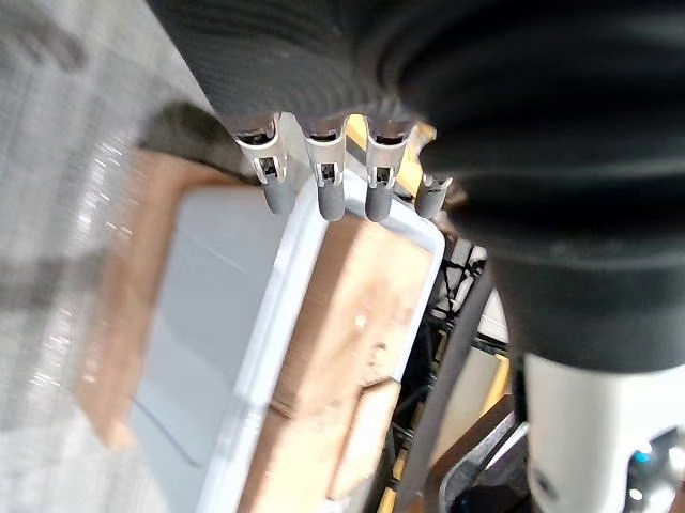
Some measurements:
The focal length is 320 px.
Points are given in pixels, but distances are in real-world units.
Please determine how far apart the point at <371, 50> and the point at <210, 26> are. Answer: About 32 mm
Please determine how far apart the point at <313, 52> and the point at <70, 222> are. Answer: About 663 mm
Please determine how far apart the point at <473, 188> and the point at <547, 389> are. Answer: About 41 mm
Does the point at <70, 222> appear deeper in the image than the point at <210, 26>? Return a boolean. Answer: True
